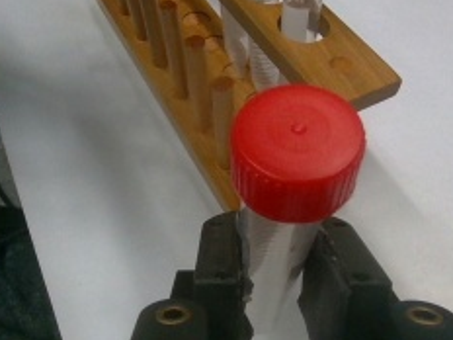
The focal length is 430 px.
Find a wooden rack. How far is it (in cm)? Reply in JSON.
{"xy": [164, 22], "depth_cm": 21.2}
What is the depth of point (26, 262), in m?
0.293
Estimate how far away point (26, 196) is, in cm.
23.9
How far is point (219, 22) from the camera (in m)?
0.291
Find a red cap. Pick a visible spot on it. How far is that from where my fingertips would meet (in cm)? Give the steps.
Where the fingertips would meet: pixel (265, 251), depth ≈ 11.2 cm
Red cap: pixel (297, 135), depth ≈ 5.1 cm
Forward = object depth − fingertip depth = 5.1 − 11.2 = -6.1 cm
Right of the fingertips ≈ -0.1 cm
Down from the fingertips ≈ -1.7 cm
Distance = √(forward² + right² + down²) = √((-6.1)² + (-0.1)² + (-1.7)²) = 6.3 cm
